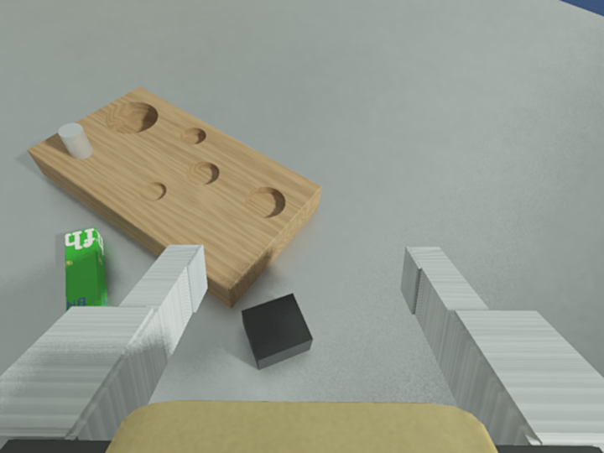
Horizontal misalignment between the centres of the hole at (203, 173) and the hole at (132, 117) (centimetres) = 7
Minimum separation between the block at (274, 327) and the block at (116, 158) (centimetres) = 1
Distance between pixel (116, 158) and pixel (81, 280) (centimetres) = 7
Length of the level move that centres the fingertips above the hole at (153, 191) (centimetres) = 10
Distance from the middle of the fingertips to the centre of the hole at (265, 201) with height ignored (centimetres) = 6
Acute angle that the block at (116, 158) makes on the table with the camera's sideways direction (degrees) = 34
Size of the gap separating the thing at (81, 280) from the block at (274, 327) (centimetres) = 6
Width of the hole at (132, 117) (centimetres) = 3
